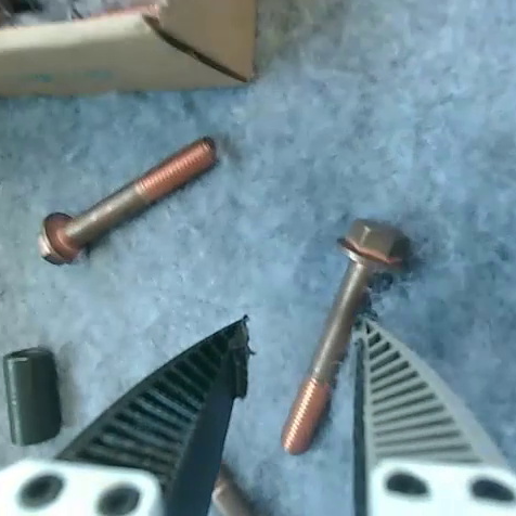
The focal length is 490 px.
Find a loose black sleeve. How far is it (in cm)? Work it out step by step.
Location: (31, 394)
Edges: (28, 349), (38, 444)
Size in the image = sqrt((38 - 28)**2 + (444 - 349)**2) = 96 px
True size ~ 3.6 cm
Depth = focal length * true size / size in the image = 490 * 3.6 / 96 = 18.4 cm
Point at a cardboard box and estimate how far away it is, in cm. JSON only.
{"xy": [79, 55], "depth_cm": 12.6}
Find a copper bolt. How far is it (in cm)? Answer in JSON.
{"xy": [337, 325], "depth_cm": 13.9}
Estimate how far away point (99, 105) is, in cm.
17.7
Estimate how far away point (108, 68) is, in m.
0.140
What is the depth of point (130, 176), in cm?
17.4
